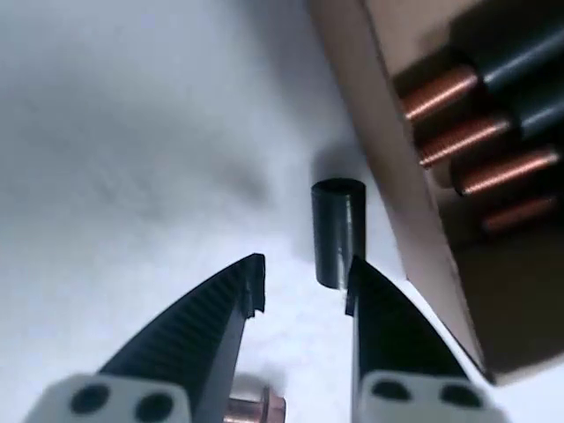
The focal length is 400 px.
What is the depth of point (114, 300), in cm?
15.1
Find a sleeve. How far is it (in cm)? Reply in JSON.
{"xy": [339, 233], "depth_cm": 13.1}
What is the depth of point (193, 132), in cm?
13.1
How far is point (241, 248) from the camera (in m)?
0.146
